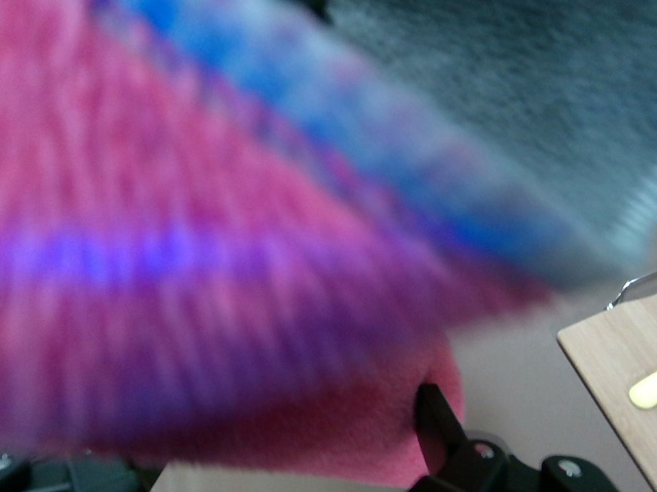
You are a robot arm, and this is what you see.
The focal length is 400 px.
closer to viewer pixel (223, 234) vs pixel (610, 331): pixel (223, 234)
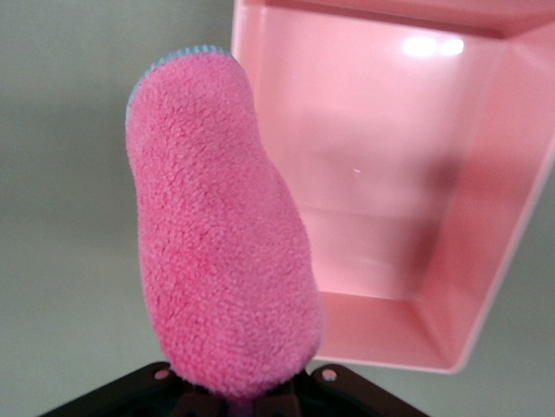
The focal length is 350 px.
closer to viewer pixel (49, 286) vs pixel (129, 136): pixel (129, 136)
